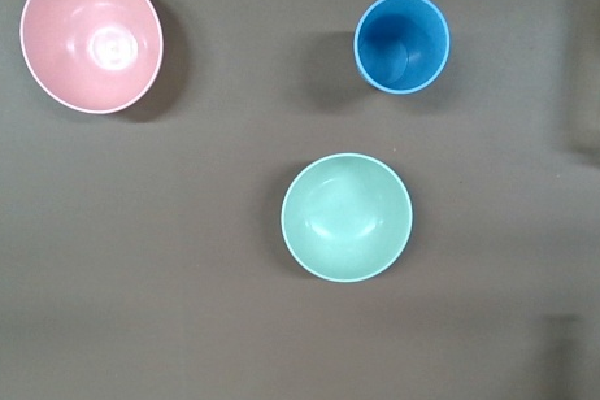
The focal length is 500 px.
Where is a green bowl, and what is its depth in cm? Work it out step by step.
Location: (347, 208)
Opposite edges: (281, 217), (412, 217)
Size in the image = 412 - 281 = 131 px
Actual size ~ 13.7 cm
Distance = focal length * actual size / size in the image = 500 * 13.7 / 131 = 52.3 cm
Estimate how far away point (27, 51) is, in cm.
48.4
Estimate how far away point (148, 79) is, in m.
0.497
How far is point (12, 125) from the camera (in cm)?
54.4
